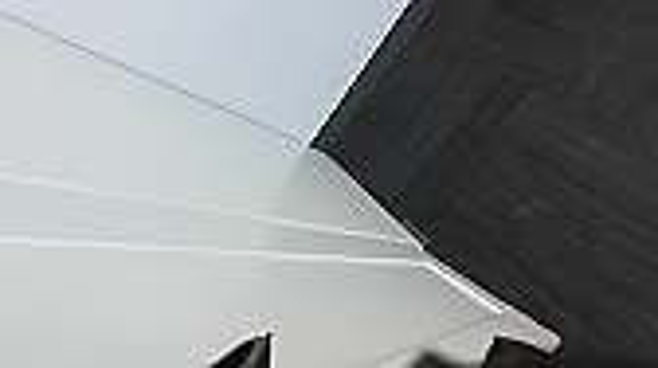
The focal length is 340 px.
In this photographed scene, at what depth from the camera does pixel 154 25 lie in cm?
85.2

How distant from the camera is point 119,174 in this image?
409mm

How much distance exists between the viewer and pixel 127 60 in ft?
2.83

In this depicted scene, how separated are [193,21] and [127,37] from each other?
0.17 meters

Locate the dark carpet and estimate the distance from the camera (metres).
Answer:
(550,146), 0.898 metres

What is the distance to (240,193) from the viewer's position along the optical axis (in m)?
0.56

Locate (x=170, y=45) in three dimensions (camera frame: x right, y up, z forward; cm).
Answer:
(-39.2, 37.4, 89.5)

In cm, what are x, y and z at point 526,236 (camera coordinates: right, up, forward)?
(54.2, -13.0, 89.1)

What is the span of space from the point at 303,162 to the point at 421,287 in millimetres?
550

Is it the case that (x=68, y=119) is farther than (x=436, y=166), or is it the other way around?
(x=436, y=166)

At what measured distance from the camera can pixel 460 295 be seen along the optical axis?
728 millimetres

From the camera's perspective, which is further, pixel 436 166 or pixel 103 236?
pixel 436 166

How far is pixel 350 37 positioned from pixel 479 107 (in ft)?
1.58

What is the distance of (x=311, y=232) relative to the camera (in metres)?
0.58

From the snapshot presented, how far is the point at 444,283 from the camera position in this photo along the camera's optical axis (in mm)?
740

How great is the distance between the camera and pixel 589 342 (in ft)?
2.53

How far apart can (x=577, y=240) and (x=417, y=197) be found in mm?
432

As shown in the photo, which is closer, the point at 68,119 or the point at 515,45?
the point at 68,119
